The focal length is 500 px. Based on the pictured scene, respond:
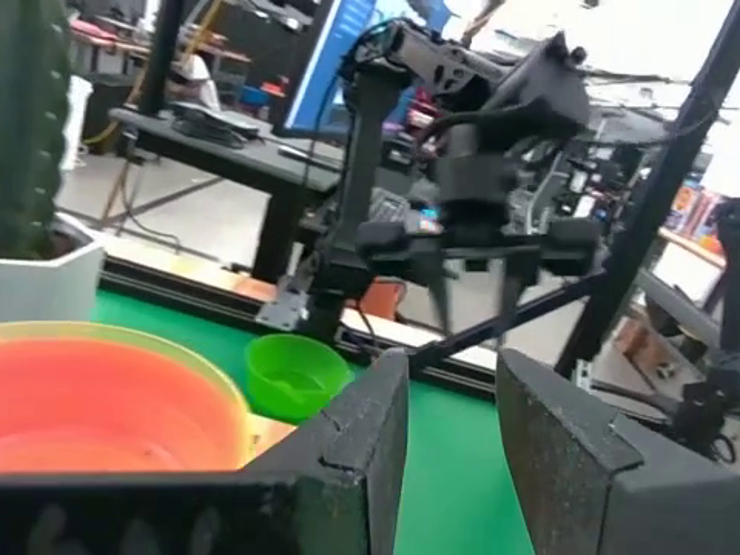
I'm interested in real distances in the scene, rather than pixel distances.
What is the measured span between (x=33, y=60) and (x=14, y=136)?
61 mm

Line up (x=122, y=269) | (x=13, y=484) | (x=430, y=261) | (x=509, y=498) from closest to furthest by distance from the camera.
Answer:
(x=13, y=484) < (x=430, y=261) < (x=509, y=498) < (x=122, y=269)

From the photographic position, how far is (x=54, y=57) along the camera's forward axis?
420 mm

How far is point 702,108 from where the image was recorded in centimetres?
59.2

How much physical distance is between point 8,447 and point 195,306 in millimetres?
549

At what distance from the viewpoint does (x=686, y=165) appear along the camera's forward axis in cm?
62.0

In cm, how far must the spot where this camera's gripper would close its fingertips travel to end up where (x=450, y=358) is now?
75.1

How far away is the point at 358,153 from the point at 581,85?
1.068 feet

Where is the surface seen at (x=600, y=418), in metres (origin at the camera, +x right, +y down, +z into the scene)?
(0.033, 0.020, 0.069)

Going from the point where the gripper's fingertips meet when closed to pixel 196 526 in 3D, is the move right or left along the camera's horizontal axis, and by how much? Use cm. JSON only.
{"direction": "left", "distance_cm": 3.1}

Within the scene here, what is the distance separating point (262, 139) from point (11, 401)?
1256 mm

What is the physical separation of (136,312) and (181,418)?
1.810 ft

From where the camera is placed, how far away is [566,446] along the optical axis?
6.7 cm

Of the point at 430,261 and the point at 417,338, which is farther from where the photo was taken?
the point at 417,338

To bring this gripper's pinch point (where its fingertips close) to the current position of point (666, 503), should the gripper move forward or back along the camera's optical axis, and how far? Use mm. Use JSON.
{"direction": "back", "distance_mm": 63}

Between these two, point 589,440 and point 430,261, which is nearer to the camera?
point 589,440

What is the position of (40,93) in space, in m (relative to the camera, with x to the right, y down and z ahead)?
(-0.263, -0.148, 0.420)

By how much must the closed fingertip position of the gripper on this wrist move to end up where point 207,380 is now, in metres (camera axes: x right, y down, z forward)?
(-0.083, 0.020, 0.094)

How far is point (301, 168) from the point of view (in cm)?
120.3

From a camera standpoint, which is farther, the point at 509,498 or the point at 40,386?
the point at 509,498

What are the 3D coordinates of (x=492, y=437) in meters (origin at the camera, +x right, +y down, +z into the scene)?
(0.171, 0.222, 0.680)

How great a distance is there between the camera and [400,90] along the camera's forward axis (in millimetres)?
657

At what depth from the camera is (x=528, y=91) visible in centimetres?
35.9

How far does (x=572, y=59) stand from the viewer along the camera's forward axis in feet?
1.233

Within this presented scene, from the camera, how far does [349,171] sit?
65.5cm

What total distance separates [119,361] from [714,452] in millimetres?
935

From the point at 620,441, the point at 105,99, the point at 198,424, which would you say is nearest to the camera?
the point at 620,441
